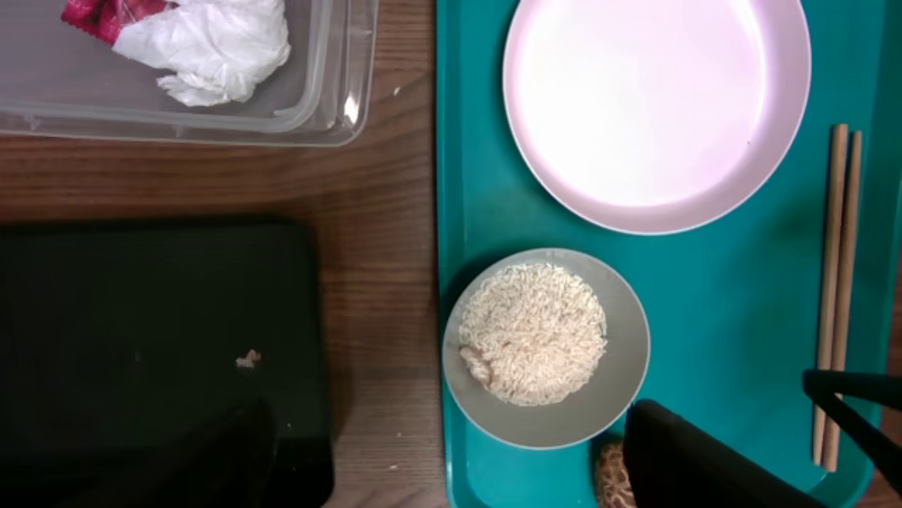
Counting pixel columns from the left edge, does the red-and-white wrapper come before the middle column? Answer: yes
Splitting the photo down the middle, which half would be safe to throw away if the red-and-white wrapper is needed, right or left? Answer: right
